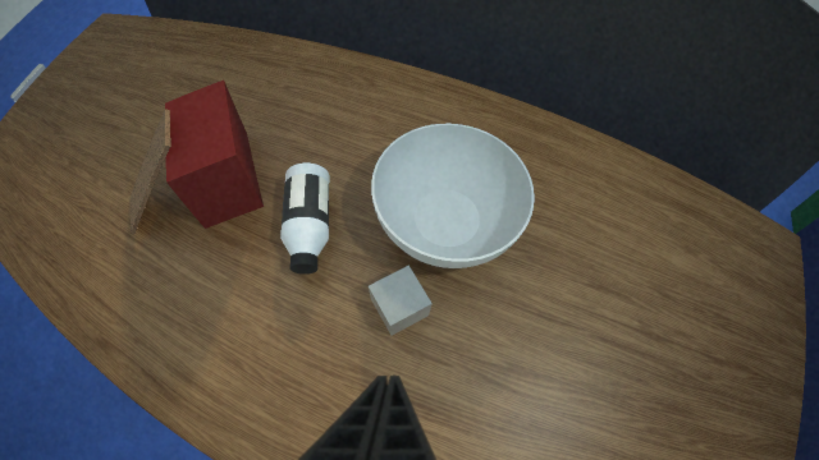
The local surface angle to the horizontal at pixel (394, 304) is 0 degrees.
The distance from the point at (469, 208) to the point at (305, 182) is 196 mm.
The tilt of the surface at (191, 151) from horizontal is 0 degrees.
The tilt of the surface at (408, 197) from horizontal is 36 degrees.
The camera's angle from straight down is 27 degrees.
